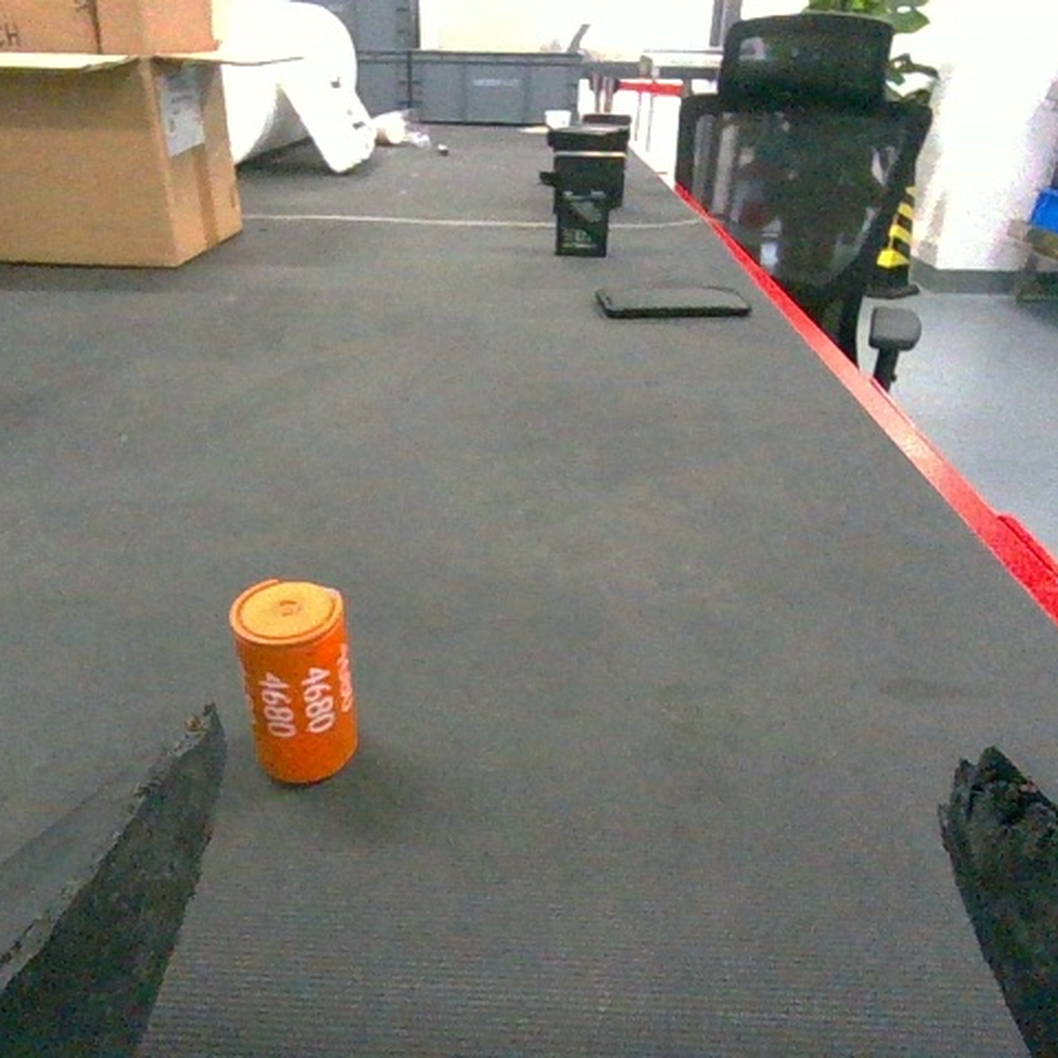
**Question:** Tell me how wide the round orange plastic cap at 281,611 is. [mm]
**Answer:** 43 millimeters.

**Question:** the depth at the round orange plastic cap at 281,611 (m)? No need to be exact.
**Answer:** 0.36 meters.

